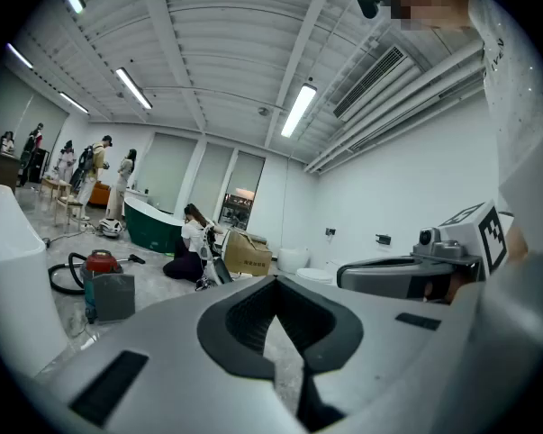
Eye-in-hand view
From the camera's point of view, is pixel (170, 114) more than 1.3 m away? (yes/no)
Yes
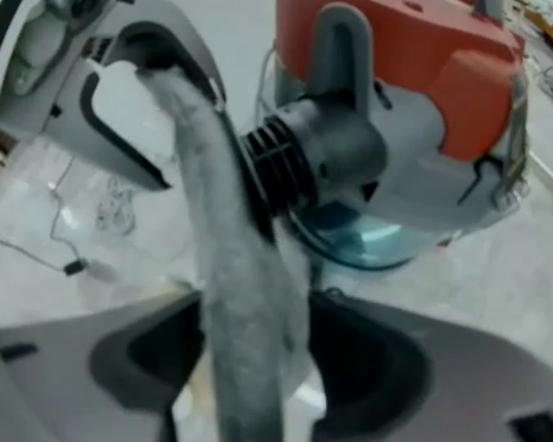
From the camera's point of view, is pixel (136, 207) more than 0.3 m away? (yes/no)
Yes
